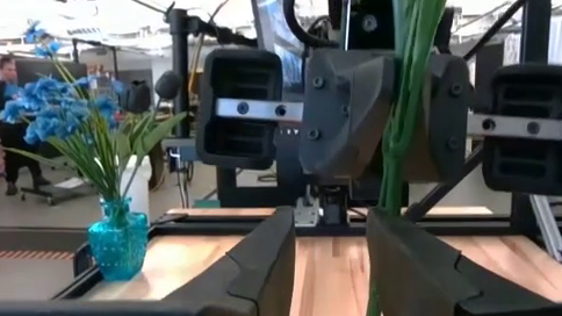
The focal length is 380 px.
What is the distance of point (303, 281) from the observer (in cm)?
57.0

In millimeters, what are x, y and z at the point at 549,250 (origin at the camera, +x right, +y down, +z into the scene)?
(459, 158, 616)

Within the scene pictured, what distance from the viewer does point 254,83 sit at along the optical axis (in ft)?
0.678

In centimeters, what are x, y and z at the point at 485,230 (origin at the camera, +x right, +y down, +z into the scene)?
(40.0, 14.2, 71.3)

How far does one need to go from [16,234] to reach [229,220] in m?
3.358

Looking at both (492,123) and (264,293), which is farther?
(492,123)

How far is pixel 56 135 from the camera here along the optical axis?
504 millimetres

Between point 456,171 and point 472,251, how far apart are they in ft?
1.866

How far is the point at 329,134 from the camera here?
172mm

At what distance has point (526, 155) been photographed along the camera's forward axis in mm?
180

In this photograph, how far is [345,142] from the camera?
0.148 m

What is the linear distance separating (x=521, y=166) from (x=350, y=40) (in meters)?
0.112

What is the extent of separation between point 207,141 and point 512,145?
0.509 feet

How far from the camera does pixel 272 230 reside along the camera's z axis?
0.087 m

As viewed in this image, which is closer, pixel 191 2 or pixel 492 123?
pixel 492 123

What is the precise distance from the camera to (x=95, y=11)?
15.205 feet

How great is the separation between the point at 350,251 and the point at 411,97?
0.587 metres

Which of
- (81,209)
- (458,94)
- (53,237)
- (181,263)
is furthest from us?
(81,209)

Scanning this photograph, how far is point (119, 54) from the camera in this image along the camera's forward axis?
15.642 ft

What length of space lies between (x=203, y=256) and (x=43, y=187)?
4.558 metres

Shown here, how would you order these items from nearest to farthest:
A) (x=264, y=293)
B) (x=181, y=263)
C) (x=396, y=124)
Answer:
(x=264, y=293) → (x=396, y=124) → (x=181, y=263)

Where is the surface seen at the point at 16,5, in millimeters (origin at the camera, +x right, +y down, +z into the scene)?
(-3127, -1811, 4554)

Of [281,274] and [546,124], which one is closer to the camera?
[281,274]
